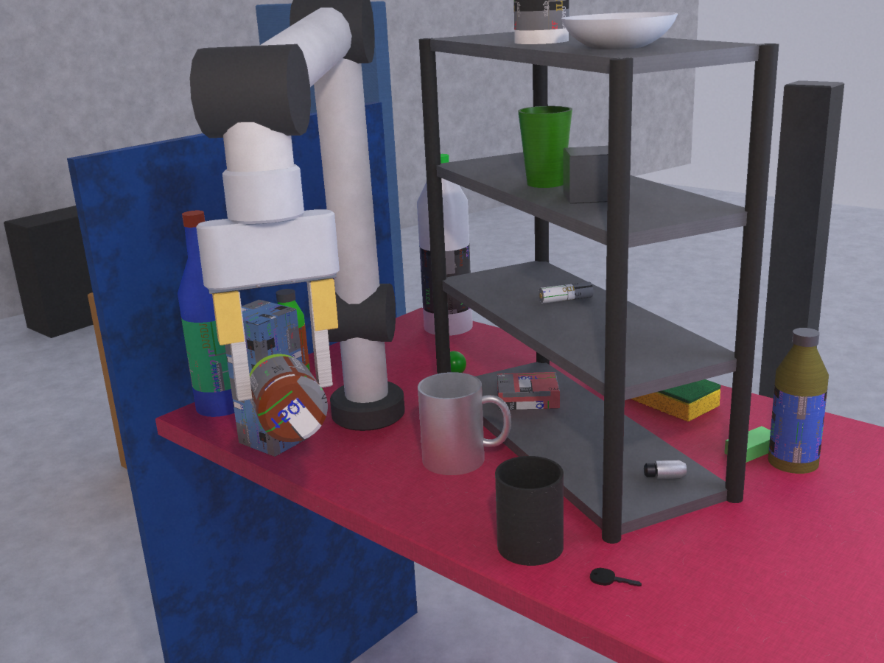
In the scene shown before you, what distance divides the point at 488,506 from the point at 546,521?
0.468 ft

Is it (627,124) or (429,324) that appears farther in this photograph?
(429,324)

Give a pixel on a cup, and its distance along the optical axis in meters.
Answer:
(544,144), 1.105 meters

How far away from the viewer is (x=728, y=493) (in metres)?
1.099

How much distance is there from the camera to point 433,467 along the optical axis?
1199mm

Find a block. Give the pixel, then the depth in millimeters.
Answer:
[586, 174], 1036 millimeters

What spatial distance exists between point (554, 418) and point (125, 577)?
1.465 metres

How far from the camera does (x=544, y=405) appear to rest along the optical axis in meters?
1.322

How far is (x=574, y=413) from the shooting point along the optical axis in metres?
1.306

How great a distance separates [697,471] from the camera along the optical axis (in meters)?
1.144

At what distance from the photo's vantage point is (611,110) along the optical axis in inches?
34.23

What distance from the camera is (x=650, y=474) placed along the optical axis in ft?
3.681

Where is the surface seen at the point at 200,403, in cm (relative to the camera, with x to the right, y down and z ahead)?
(-36.0, 10.7, 138.7)

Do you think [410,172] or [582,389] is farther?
[410,172]

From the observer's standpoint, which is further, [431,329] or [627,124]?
[431,329]

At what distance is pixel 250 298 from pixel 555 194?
678 millimetres

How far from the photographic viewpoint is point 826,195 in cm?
237.1

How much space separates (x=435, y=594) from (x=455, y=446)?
111.4 cm

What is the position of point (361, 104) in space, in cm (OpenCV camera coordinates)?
(-10.2, -28.9, 118.3)
